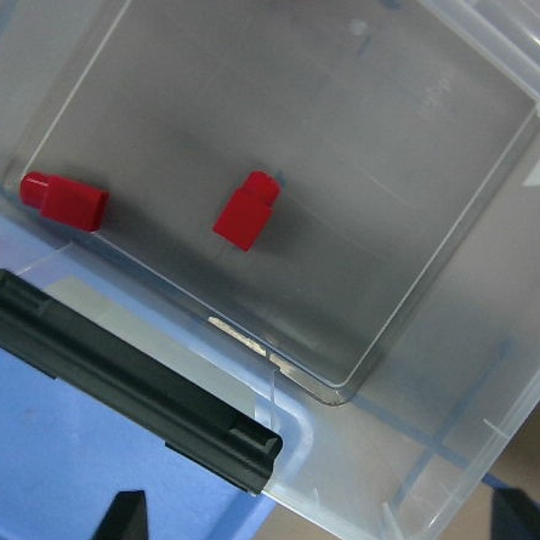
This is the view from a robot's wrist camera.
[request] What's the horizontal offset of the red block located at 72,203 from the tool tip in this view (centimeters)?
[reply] 16 cm left
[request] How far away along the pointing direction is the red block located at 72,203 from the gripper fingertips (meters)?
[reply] 0.26 m
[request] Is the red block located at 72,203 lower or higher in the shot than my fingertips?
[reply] higher
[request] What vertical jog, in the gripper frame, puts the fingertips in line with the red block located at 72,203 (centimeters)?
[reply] 10 cm up
